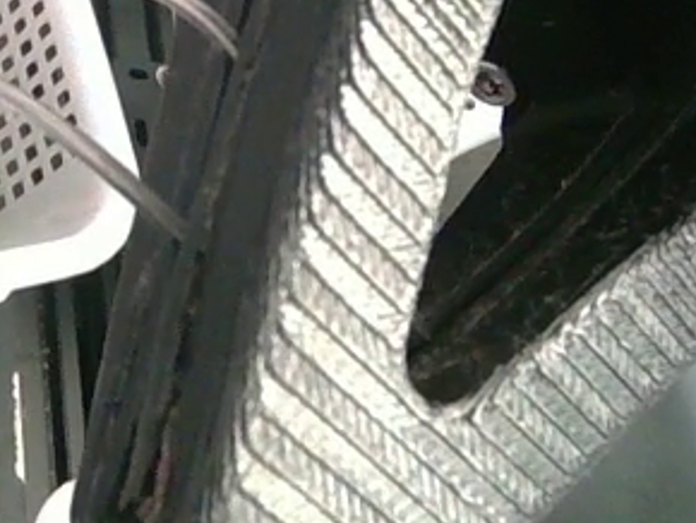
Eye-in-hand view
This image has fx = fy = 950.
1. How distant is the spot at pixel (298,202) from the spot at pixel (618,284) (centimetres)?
My estimate is 2.2 cm.
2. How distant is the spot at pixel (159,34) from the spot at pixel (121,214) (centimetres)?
My estimate is 19.8 cm.
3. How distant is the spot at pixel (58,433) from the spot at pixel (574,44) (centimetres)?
My estimate is 36.5 cm.
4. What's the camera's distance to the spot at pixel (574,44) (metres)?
Roughly 0.089 m from the viewpoint.
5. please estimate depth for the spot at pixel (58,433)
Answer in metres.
The camera is 0.410 m from the spot at pixel (58,433).
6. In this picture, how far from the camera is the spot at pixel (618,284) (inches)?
It's 2.2 in away.
